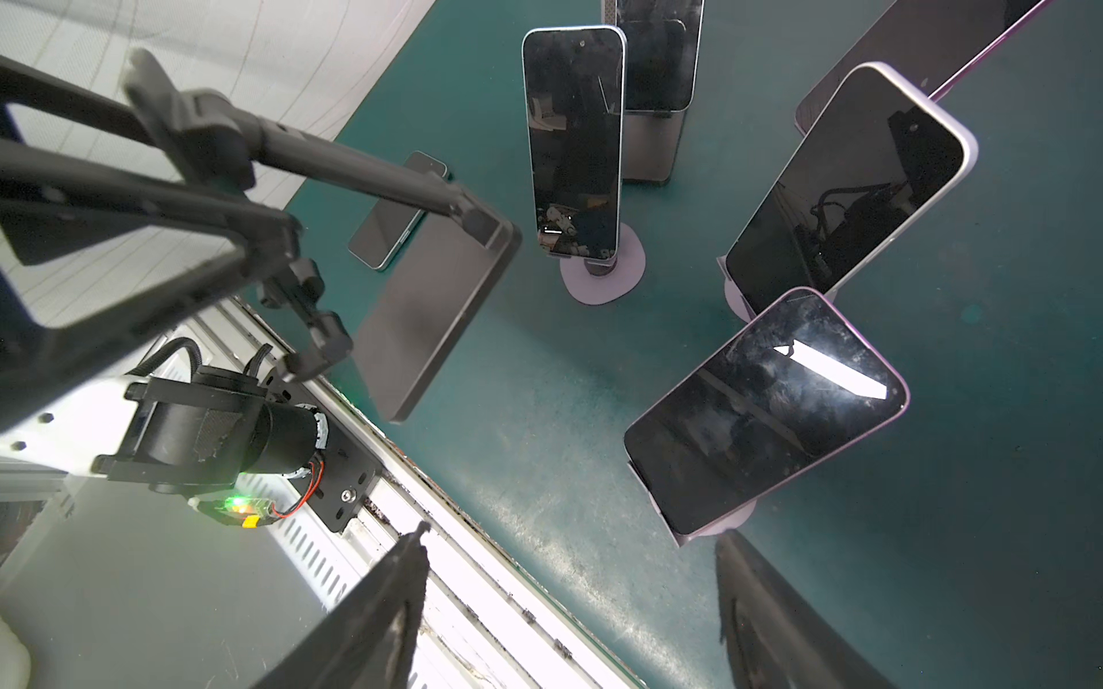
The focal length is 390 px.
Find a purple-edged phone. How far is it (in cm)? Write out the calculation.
Pixel: (794, 391)
Opposite edges: (640, 479), (865, 340)
Apparent size = √((865 - 640)² + (479 - 340)²) = 264 px
Real size ≈ 14.3 cm
Distance from the camera = focal length × real size / apparent size = 390 × 14.3 / 264 = 21.1 cm
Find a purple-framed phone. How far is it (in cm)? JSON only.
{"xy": [932, 37], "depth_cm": 24.8}
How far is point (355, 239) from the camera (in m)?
0.480
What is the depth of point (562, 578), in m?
0.305
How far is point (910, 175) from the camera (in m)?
0.177
